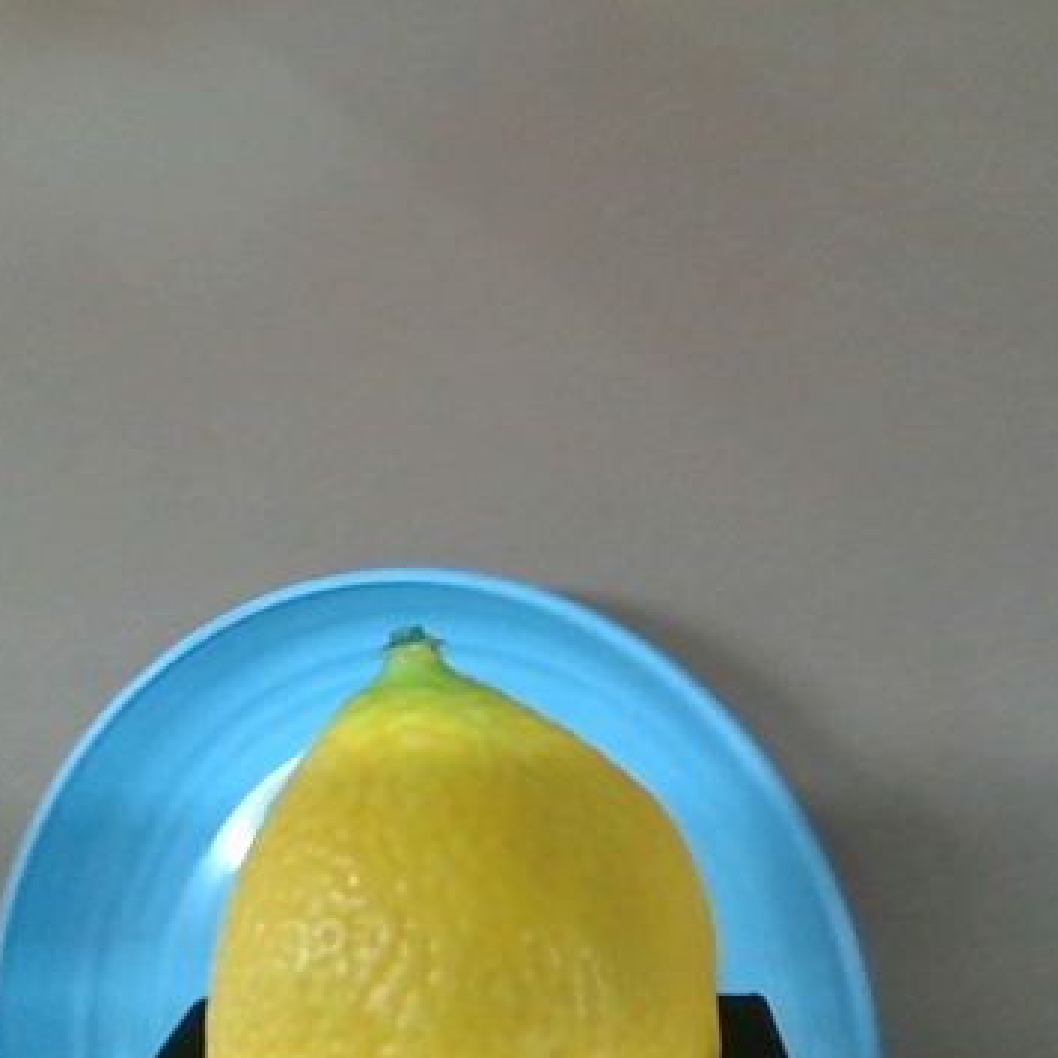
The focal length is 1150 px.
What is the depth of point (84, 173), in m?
0.317
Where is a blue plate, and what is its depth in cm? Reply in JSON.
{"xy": [138, 839], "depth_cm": 26.8}
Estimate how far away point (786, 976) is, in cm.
21.1
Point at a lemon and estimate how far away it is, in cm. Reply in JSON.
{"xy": [468, 1044], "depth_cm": 11.3}
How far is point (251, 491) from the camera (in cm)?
28.5
